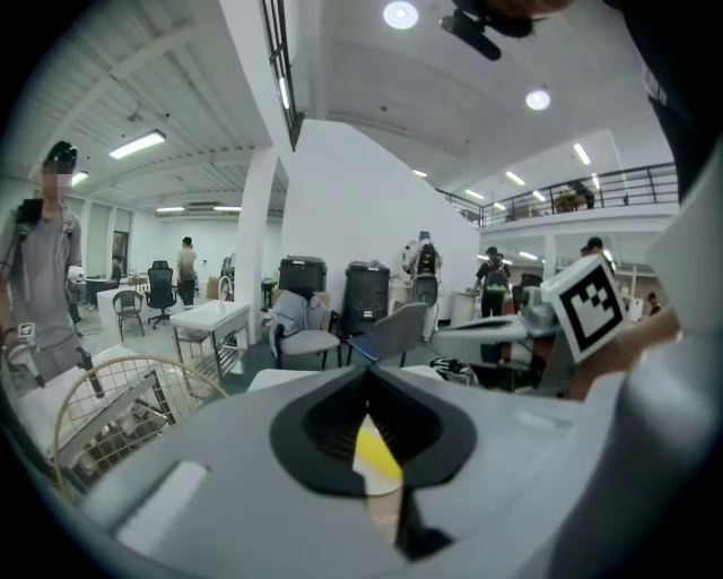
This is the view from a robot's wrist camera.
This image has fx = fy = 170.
What depth would a depth sensor at the camera report for the point at (345, 215)?
[A] 262 cm
[B] 547 cm
[C] 1140 cm
=> A
Next, the distance between the point at (423, 317) and the point at (353, 268).
[A] 118 cm
[B] 174 cm
=> A
Which one is farther, camera-wise: the point at (359, 150) or the point at (372, 355)?
[A] the point at (359, 150)
[B] the point at (372, 355)
=> A
What's the depth of the point at (423, 317) in this frame?
[A] 73 cm
[B] 114 cm
=> B
Is the camera more than 90 cm away from the point at (353, 268)?
[A] Yes
[B] No
=> A
Let me know the depth of the point at (221, 323).
[A] 25 cm
[B] 12 cm
[C] 113 cm
[D] 54 cm
=> C
Where along the depth axis is the point at (250, 160), counting from the camera?
[A] 82 cm
[B] 182 cm
[C] 55 cm
[D] 123 cm
=> B
